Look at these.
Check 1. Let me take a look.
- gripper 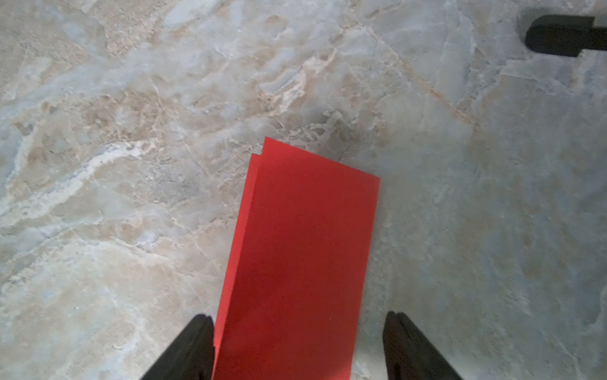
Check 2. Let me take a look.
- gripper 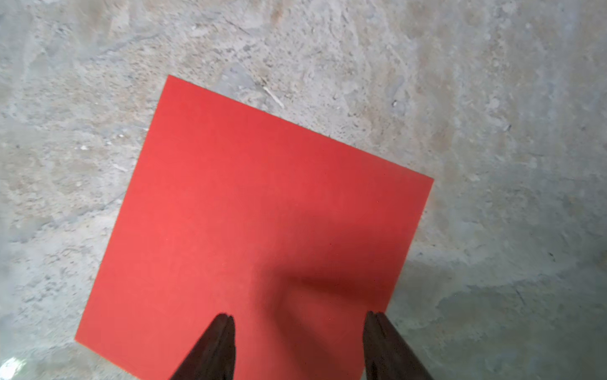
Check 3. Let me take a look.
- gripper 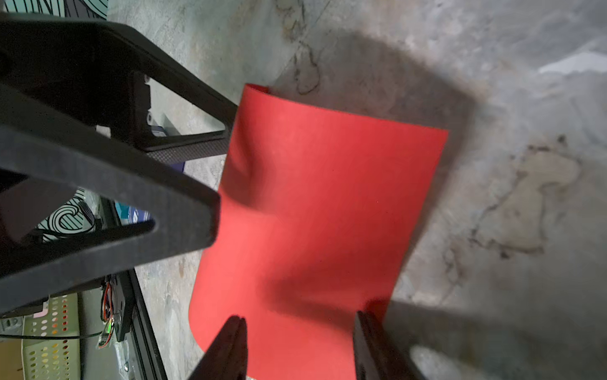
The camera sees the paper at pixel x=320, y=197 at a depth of 9.0 cm.
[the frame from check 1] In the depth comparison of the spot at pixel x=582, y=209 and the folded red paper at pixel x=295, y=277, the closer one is the folded red paper at pixel x=295, y=277.
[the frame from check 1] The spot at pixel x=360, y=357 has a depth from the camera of 12.4 cm.
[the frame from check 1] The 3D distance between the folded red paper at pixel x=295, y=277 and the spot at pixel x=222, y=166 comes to 6.1 cm.
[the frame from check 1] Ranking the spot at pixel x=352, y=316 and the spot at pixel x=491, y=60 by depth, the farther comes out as the spot at pixel x=491, y=60.
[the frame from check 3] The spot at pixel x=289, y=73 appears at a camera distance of 11.9 cm.
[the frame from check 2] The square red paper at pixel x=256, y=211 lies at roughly 11.9 cm from the camera.
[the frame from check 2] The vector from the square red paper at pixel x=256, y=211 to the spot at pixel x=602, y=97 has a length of 14.0 cm.
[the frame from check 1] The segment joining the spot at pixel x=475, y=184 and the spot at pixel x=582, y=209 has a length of 4.8 cm.
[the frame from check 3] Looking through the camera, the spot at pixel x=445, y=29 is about 7.6 cm away.
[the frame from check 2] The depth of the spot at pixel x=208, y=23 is 12.1 cm.
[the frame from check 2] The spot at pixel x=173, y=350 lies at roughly 12.2 cm from the camera.
